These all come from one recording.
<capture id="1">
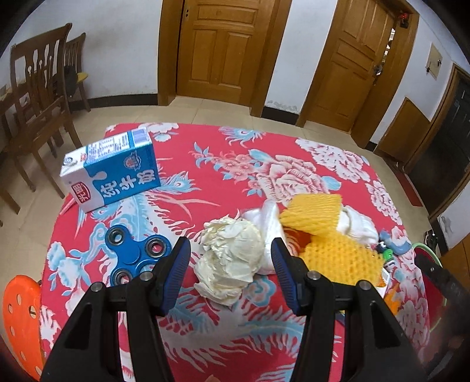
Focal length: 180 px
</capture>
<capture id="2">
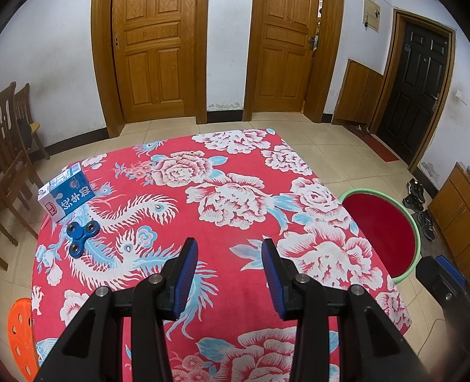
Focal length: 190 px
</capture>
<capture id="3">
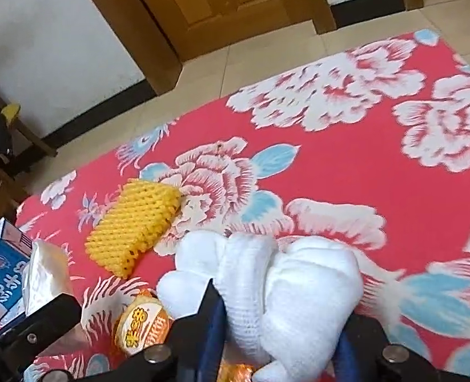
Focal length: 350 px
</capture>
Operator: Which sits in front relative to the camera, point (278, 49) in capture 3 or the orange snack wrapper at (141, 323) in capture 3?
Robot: the orange snack wrapper at (141, 323) in capture 3
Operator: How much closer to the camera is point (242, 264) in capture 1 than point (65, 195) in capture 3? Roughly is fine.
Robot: 285 mm
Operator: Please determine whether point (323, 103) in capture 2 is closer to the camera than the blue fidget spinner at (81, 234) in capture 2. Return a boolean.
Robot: false
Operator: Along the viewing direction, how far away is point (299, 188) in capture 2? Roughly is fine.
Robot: 330 mm
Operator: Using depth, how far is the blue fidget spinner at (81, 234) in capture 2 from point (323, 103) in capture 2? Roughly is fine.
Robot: 2334 mm
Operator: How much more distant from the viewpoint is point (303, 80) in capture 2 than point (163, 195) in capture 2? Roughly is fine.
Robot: 1575 mm
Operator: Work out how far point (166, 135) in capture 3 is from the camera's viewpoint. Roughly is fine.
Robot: 362 mm
